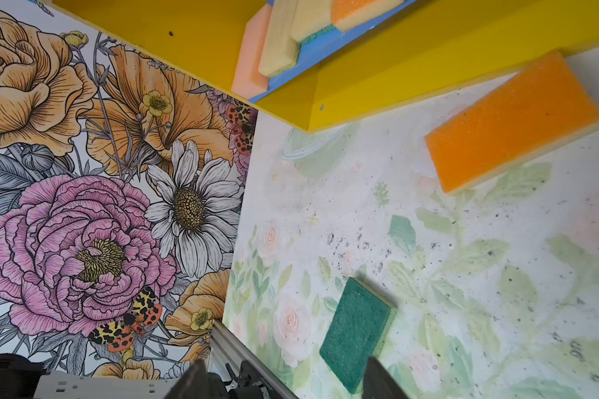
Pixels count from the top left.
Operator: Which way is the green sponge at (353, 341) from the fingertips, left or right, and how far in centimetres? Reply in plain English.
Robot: 9.0 centimetres right to line up with the green sponge at (353, 341).
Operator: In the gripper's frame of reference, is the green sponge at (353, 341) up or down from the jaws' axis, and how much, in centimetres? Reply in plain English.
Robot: The TCP, moving up or down in the gripper's frame to center on the green sponge at (353, 341), needs to go 18.8 centimetres down.
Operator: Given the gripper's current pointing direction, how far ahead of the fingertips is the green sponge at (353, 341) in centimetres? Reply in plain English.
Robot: 17.2 centimetres from the fingertips.
